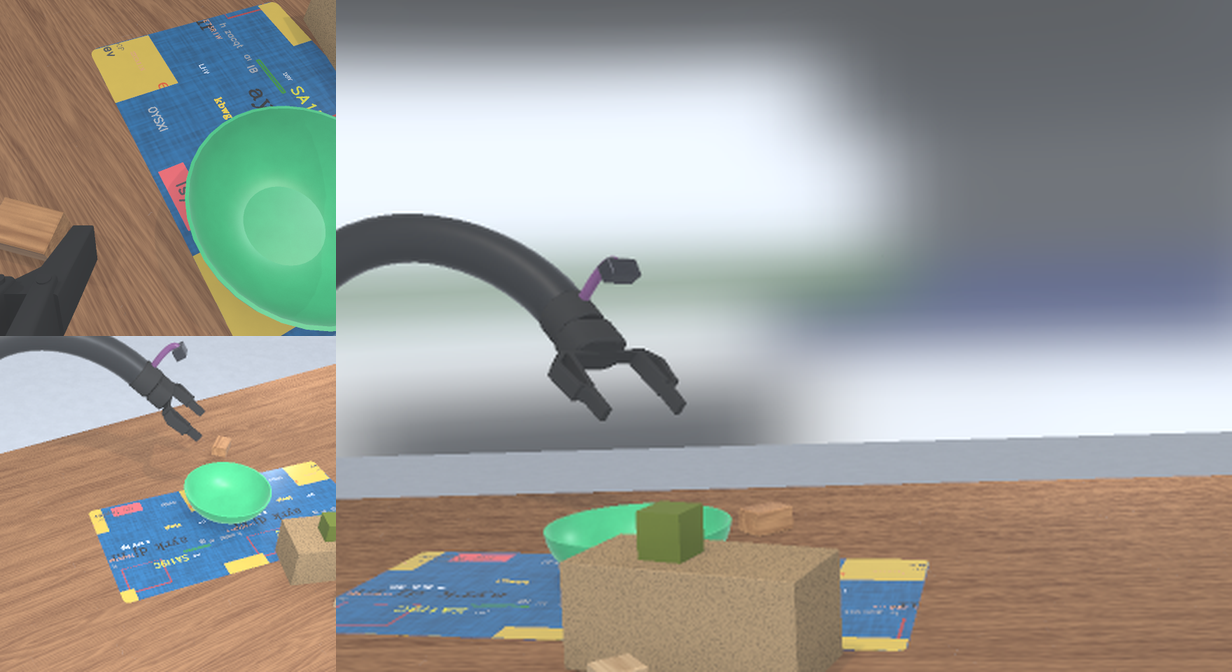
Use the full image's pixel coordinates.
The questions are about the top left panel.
> How far from the camera would you say the spot at (209, 232) is? Tell me briefly.
About 29.6 centimeters.
> camera to the block seen at (26, 229) distance pls
Tell me briefly.
Maybe 29.2 centimeters.
> Work out whether the bowl seen at (297, 213) or the spot at (271, 98) is the more distant one. Tell me briefly.
The spot at (271, 98) is further.
> Depth reading at the spot at (71, 91)? Tell me briefly.
Around 40.4 centimeters.
> I want to know how far the spot at (223, 143) is from the camera. Tell me briefly.
Roughly 32.2 centimeters.
> Can you see whether the spot at (260, 238) or the spot at (89, 41) is farther from the camera? Tell me briefly.
I'd go with the spot at (89, 41).
> Depth to the spot at (156, 16), please. Tell me briefly.
That's 47.2 centimeters.
